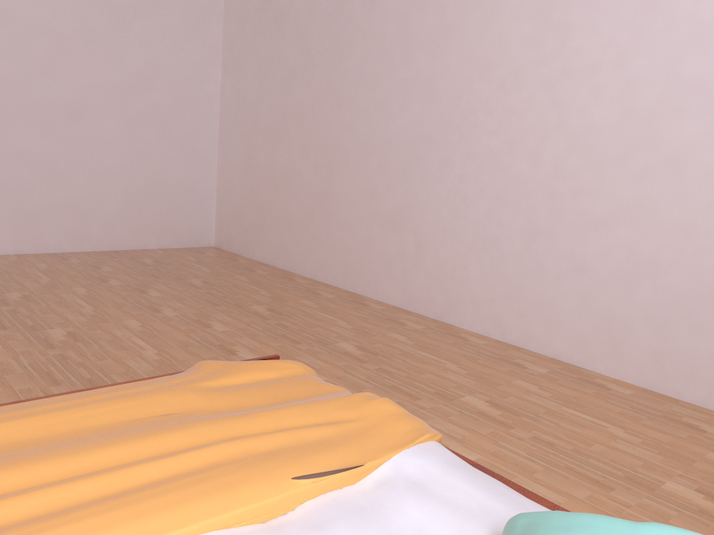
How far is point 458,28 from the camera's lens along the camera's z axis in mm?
3535

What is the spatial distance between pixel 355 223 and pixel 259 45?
1868 millimetres

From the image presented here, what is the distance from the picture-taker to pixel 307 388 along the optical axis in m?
1.65

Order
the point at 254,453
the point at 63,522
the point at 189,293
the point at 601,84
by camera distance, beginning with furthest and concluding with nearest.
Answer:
the point at 189,293 → the point at 601,84 → the point at 254,453 → the point at 63,522

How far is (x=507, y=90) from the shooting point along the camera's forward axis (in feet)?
10.9

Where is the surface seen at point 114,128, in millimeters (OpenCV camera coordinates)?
(-1961, -1126, 5005)

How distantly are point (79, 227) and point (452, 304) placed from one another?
312 centimetres

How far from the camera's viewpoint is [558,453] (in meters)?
2.12

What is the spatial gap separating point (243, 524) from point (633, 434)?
1769 millimetres

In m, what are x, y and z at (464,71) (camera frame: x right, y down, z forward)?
(0.61, -1.12, 3.52)

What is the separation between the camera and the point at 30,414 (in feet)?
4.42

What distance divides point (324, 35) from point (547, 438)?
330 centimetres

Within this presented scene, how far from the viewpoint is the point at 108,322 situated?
10.4ft

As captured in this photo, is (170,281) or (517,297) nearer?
(517,297)

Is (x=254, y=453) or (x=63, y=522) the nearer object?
(x=63, y=522)

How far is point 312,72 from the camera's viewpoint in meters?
4.55

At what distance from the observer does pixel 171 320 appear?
130 inches

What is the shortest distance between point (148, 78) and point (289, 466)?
4.65 m

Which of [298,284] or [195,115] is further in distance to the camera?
[195,115]

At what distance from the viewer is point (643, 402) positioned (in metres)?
2.67

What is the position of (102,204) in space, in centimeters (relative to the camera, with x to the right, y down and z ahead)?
(-208, -52, 505)

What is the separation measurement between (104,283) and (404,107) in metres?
2.23

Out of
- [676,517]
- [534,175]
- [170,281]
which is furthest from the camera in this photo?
[170,281]
